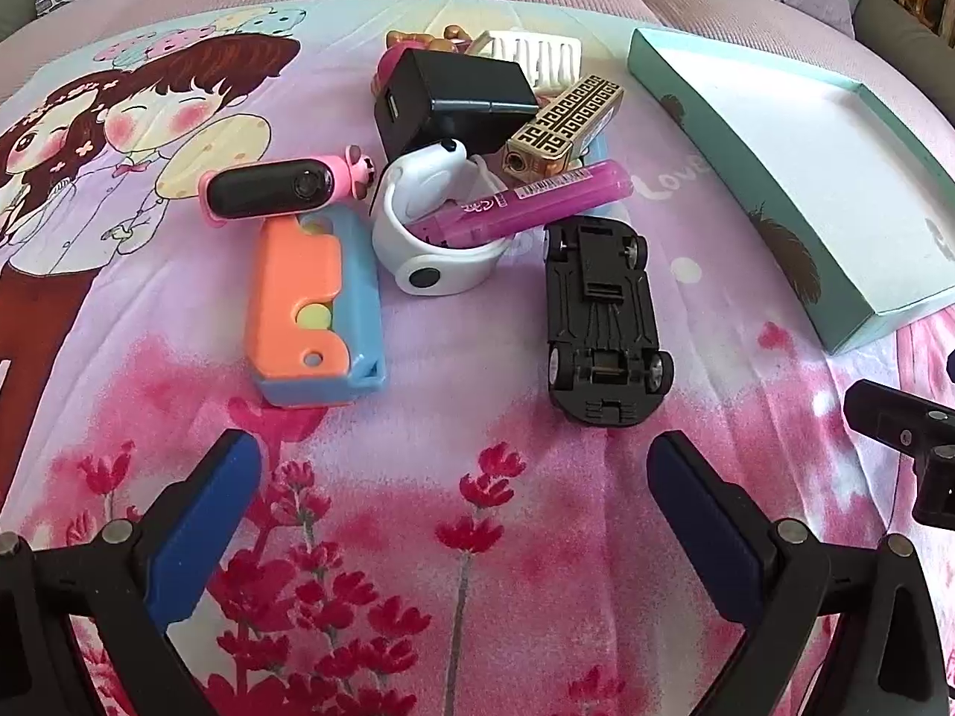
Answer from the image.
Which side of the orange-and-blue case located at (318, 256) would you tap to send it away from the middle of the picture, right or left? Right.
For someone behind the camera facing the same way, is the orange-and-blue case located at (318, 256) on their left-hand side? Yes.
